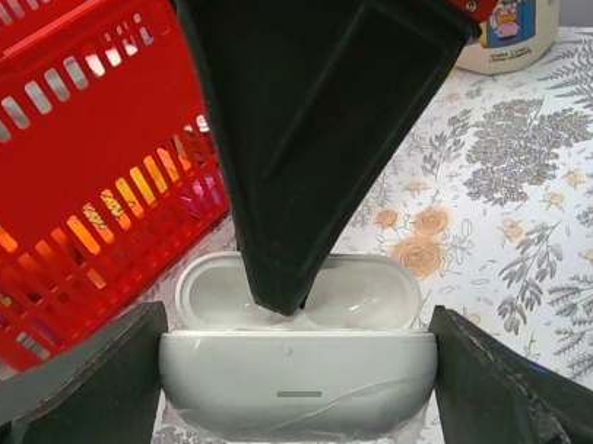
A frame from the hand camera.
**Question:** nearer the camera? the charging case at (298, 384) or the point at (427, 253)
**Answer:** Closer: the charging case at (298, 384)

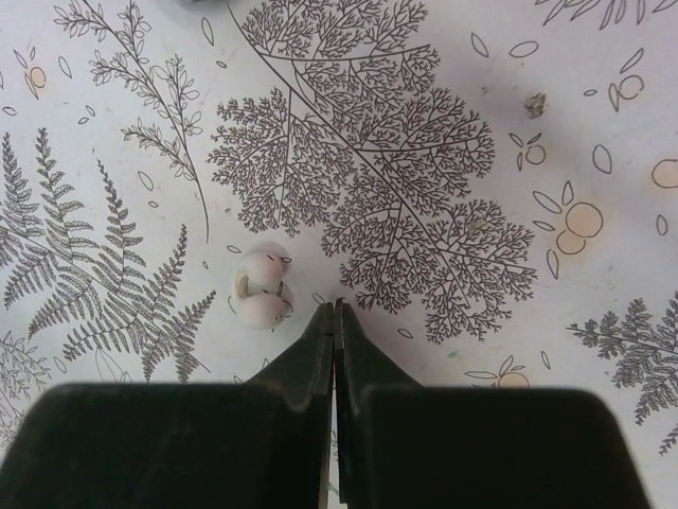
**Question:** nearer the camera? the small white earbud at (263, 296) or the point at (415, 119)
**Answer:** Closer: the point at (415, 119)

